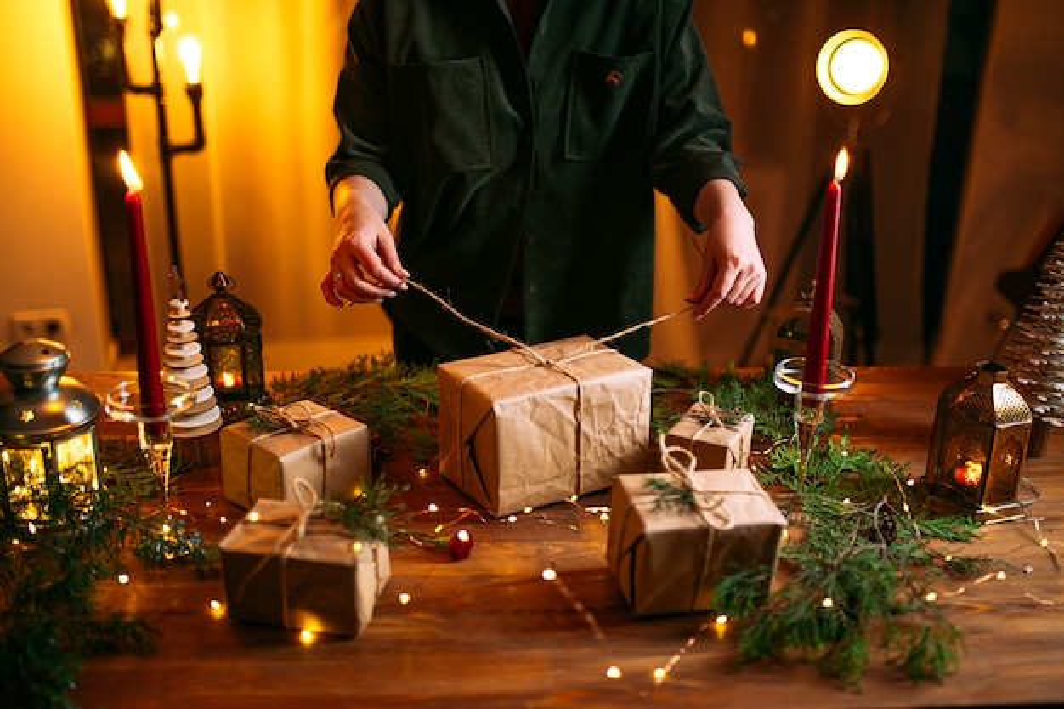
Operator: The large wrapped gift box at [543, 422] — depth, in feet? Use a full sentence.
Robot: The camera sees the large wrapped gift box at [543, 422] at a depth of 6 feet.
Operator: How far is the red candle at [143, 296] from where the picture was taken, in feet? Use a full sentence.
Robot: In this image, the depth of the red candle at [143, 296] is roughly 6 feet.
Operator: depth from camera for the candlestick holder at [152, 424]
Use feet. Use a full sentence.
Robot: The candlestick holder at [152, 424] has a depth from the camera of 6 feet.
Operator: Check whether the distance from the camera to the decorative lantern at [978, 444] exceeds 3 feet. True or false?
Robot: true
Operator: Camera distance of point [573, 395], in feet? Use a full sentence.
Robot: The z-distance from the camera to point [573, 395] is 6 feet.
